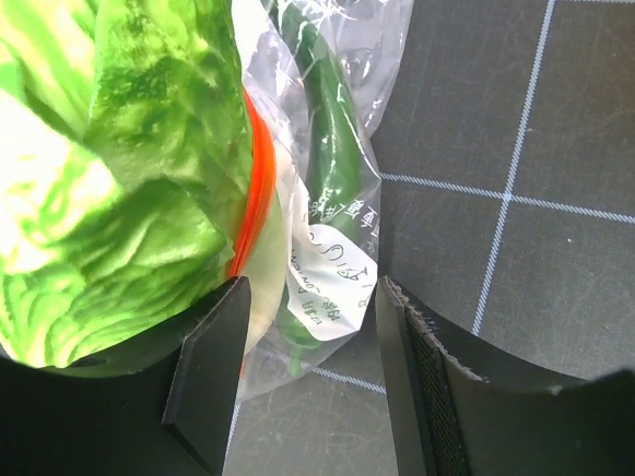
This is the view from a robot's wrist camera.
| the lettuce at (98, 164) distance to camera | 8.3 centimetres |
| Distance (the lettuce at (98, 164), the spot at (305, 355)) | 15.3 centimetres |
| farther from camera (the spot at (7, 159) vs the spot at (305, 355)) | the spot at (305, 355) |
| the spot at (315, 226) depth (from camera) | 19.1 centimetres |
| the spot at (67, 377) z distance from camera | 4.4 centimetres |
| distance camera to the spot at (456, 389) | 6.7 centimetres |
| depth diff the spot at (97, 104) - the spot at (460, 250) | -12.8 centimetres |
